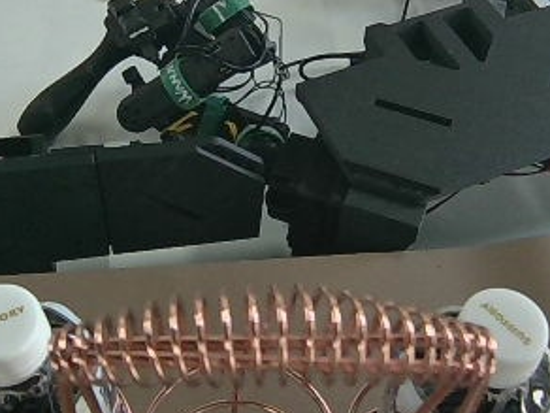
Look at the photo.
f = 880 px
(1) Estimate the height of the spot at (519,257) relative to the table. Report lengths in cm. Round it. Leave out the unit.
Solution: 0
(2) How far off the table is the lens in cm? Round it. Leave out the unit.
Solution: 48
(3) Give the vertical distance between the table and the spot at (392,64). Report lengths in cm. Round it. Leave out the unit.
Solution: 2
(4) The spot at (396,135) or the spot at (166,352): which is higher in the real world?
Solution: spot at (166,352)
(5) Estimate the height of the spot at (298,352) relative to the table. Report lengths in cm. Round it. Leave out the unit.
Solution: 31
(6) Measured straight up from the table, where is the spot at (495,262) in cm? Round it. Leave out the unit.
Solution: 0
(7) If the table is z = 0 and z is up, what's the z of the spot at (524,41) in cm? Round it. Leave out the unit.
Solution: 3
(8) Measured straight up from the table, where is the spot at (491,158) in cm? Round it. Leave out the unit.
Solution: 3
